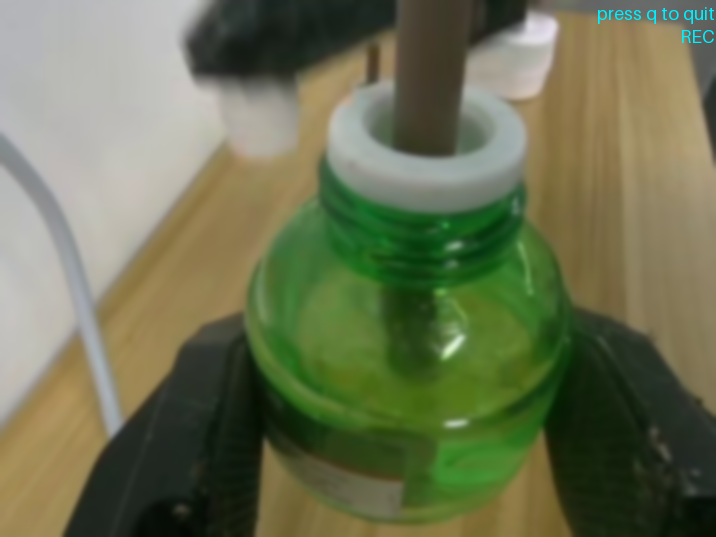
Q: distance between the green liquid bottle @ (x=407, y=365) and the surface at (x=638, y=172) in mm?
347 mm

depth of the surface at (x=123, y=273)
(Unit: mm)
310 mm

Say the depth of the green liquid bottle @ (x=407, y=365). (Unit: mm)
70 mm

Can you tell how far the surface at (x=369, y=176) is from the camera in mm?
63 mm

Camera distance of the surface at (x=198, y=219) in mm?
338 mm

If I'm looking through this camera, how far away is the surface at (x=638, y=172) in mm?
371 mm

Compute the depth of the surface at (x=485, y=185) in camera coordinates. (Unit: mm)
63 mm

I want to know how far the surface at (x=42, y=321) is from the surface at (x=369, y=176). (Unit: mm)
241 mm

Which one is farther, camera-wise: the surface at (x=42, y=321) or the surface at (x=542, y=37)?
The surface at (x=542, y=37)

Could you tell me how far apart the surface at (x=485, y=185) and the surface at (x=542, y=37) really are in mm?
391 mm

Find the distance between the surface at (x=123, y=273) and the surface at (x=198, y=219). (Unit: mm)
51 mm

